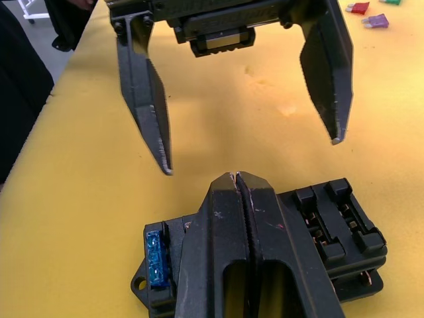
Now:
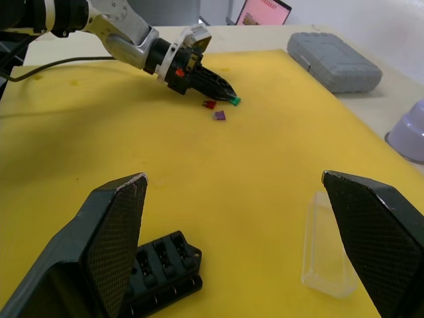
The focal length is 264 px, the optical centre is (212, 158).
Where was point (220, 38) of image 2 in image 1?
out of view
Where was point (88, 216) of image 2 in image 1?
on the gripper
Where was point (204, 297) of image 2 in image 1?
[383, 309]
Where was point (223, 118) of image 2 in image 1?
[384, 25]
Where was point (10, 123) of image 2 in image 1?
[103, 36]
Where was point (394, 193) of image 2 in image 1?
on the gripper
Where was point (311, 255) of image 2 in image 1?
out of view
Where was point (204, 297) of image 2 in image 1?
[383, 310]
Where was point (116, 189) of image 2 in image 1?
on the gripper
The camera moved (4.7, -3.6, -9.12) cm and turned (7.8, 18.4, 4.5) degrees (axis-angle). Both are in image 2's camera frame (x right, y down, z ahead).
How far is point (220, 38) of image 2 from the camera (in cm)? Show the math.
Match in image 1: out of view, so can't triangulate
Depth ≈ 65.4 cm
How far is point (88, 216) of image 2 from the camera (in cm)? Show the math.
Match in image 1: it moves with the camera, so can't triangulate
Depth ≈ 6.6 cm
